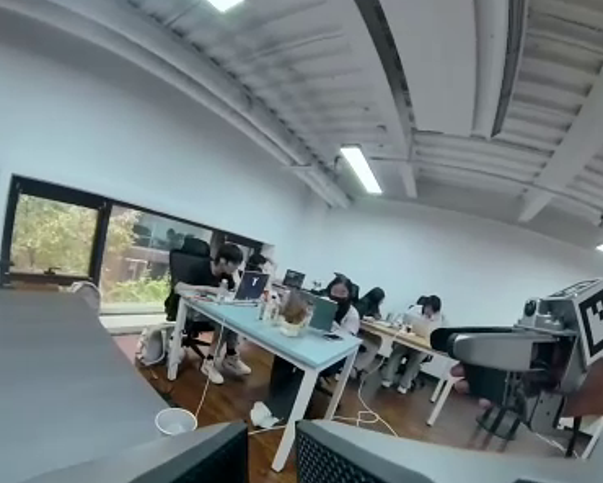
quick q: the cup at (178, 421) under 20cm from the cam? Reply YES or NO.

NO

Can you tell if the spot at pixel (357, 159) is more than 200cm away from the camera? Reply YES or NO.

YES

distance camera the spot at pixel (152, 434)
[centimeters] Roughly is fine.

33cm

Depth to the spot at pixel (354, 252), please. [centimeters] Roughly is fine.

425cm

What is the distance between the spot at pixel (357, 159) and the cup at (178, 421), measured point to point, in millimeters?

2646mm

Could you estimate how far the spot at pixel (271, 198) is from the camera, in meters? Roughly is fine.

3.78m

